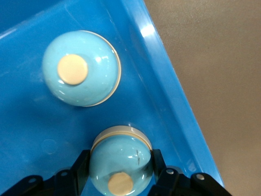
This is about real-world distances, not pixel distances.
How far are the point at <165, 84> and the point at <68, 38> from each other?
0.077 meters
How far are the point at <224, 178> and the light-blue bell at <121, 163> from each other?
0.133 meters
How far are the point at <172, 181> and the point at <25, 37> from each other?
0.164 meters
